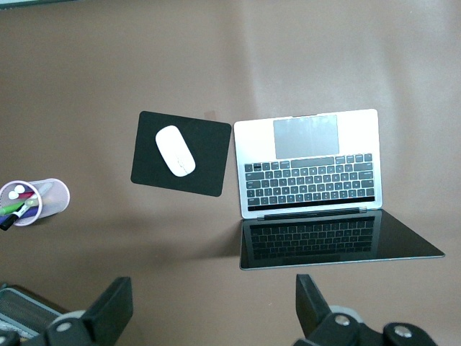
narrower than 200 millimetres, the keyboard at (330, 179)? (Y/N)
Y
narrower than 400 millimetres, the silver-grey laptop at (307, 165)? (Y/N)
Y
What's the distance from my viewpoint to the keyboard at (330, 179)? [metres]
0.593 metres
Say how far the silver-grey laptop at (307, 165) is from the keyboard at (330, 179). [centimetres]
5.7 centimetres
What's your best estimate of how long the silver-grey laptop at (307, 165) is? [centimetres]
29.8 centimetres
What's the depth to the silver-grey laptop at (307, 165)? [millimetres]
594 millimetres
